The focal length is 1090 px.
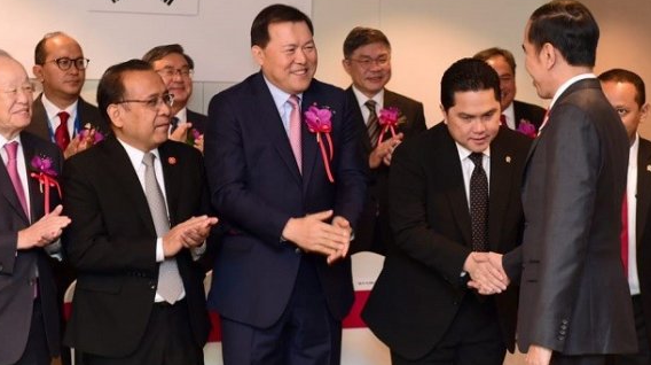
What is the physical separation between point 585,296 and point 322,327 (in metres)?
1.09

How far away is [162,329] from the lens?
12.5ft

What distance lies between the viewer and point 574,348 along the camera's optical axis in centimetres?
315

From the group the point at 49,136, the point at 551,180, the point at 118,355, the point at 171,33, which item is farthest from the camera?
the point at 171,33

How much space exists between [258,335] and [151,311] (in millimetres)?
380

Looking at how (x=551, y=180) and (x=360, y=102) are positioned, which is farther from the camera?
(x=360, y=102)

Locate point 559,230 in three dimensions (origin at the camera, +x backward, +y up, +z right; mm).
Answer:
(-3071, -133, 657)

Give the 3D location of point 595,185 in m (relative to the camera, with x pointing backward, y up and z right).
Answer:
(-3.08, -0.01, 0.76)

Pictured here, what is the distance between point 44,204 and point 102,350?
1.82 ft

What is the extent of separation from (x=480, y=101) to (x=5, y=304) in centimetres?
178

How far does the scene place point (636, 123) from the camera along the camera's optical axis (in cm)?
467

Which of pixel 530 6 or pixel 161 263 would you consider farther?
pixel 530 6

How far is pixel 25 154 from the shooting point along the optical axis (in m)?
3.88

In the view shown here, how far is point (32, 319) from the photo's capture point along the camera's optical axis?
380cm

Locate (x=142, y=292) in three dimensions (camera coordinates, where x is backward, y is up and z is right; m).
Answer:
(-3.79, -0.38, -0.63)

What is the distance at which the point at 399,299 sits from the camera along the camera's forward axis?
4.01 m

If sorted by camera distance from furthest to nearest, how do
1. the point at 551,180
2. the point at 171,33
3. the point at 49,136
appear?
the point at 171,33 > the point at 49,136 > the point at 551,180

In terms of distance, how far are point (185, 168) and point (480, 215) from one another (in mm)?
1088

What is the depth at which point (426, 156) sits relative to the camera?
3.98 meters

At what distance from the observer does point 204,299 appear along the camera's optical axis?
401cm

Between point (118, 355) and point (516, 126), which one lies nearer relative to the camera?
point (118, 355)

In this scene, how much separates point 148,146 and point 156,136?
5 cm

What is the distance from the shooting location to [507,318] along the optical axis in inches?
155
